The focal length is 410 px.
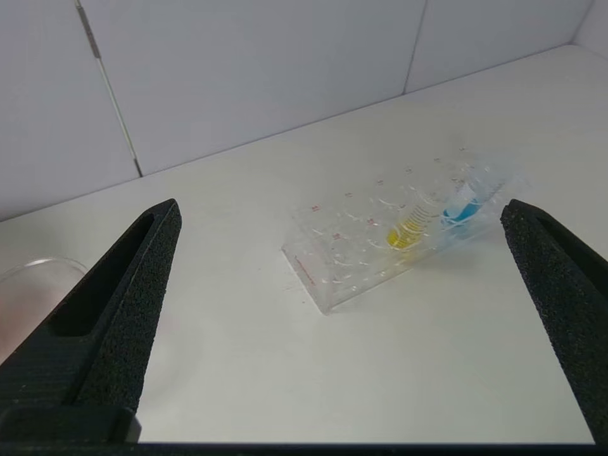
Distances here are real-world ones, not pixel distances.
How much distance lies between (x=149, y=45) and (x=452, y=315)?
39.3 centimetres

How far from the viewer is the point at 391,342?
0.38 meters

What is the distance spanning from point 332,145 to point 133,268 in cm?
48.0

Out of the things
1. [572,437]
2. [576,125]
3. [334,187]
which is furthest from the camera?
[576,125]

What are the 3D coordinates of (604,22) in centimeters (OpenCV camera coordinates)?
(52.5, -35.9, 69.8)

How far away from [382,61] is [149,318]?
54.1 centimetres

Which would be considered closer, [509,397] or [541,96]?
[509,397]

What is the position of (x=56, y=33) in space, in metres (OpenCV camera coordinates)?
(-0.212, -0.166, 0.347)

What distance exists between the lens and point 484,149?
0.56m

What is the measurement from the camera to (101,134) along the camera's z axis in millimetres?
433

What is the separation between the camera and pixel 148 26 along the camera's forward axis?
0.38 meters

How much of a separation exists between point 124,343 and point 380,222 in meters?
0.32

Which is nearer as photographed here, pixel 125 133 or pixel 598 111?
pixel 125 133

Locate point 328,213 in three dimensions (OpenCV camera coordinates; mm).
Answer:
(23, -14, 379)

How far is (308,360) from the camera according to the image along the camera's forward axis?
1.195 feet

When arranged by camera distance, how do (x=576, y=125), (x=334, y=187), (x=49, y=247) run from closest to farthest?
(x=49, y=247)
(x=334, y=187)
(x=576, y=125)

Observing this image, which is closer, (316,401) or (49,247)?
(316,401)

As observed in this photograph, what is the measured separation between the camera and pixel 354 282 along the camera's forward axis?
392 mm

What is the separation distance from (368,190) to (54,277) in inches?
10.86

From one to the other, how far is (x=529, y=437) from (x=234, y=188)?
1.256 ft

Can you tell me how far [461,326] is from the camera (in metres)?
0.39

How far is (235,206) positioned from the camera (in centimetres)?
47.7

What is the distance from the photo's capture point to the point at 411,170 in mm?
420
